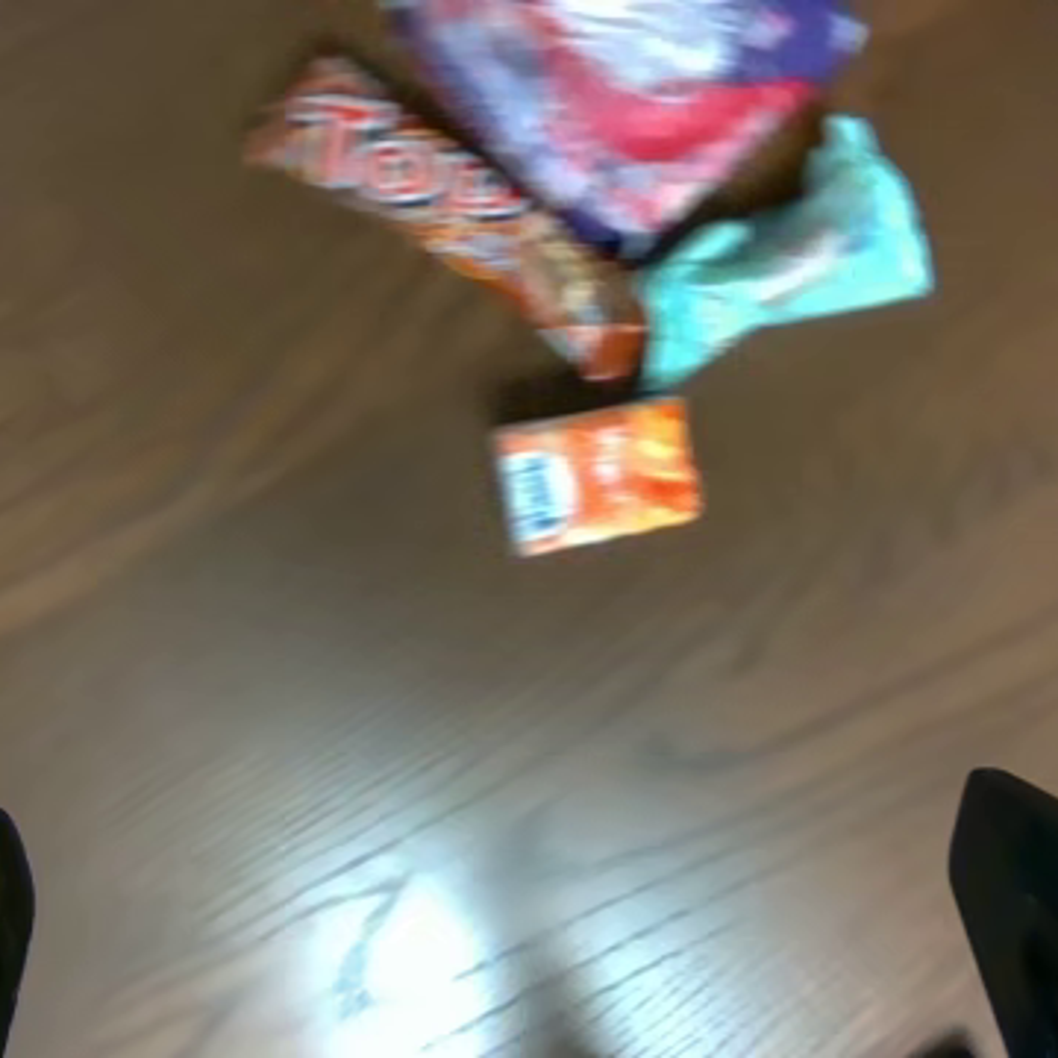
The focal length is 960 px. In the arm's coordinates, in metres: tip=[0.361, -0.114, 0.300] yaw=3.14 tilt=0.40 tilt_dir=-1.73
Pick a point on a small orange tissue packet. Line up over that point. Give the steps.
Small orange tissue packet: pixel (601, 483)
Spot straight below the gripper: (419, 582)
Offset right in the picture ≈ 0.071 m
Offset up in the picture ≈ 0.042 m
Picture right, in the arm's axes = (cos(yaw), sin(yaw)) = (cos(3.14), sin(3.14)) = (-1.000, 0.002)
Picture up, in the arm's axes = (-sin(yaw), cos(yaw)) = (-0.002, -1.000)
Move = offset right * picture right + offset up * picture up = 0.071 * (-1.000, 0.002) + 0.042 * (-0.002, -1.000) = (-0.071, -0.042) m
Target = tip + move = (0.361, -0.114) + (-0.071, -0.042) = (0.290, -0.156) m
Length of the move = sqrt((-0.071)^2 + (-0.042)^2) = 0.082 m
Lined up before moving (within 0.02 m)? 0.082 >= 0.02, so no
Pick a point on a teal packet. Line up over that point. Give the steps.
Teal packet: pixel (821, 260)
Spot straight below the gripper: (419, 582)
Offset right in the picture ≈ 0.152 m
Offset up in the picture ≈ 0.128 m
Picture right, in the arm's axes = (cos(yaw), sin(yaw)) = (cos(3.14), sin(3.14)) = (-1.000, 0.002)
Picture up, in the arm's axes = (-sin(yaw), cos(yaw)) = (-0.002, -1.000)
Move = offset right * picture right + offset up * picture up = 0.152 * (-1.000, 0.002) + 0.128 * (-0.002, -1.000) = (-0.152, -0.128) m
Target = tip + move = (0.361, -0.114) + (-0.152, -0.128) = (0.209, -0.242) m
Length of the move = sqrt((-0.152)^2 + (-0.128)^2) = 0.199 m
Lined up before moving (within 0.02 m)? 0.199 >= 0.02, so no
